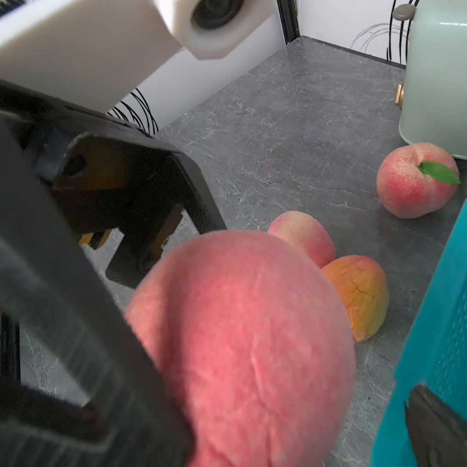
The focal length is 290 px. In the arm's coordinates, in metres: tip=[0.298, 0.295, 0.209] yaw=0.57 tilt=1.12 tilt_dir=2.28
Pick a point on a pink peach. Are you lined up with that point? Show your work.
Pink peach: at (412, 195)
Going straight down, the gripper lands at: (267, 370)
Gap right in the image ≈ 0.106 m
Gap up in the image ≈ 0.166 m
Image right, in the arm's axes = (cos(yaw), sin(yaw)) = (cos(0.57), sin(0.57)) = (0.842, 0.540)
Image up, in the arm's axes = (-sin(yaw), cos(yaw)) = (-0.540, 0.842)
Move = gap right × image right + gap up × image up = 0.106 × (0.842, 0.540) + 0.166 × (-0.540, 0.842) = (0.000, 0.197) m
New position = tip + move = (0.298, 0.295) + (0.000, 0.197) = (0.298, 0.492) m
Distance to move = √(0.000² + 0.197²) = 0.197 m
Lined up (within 0.02 m)? 0.197 ≥ 0.02, so no
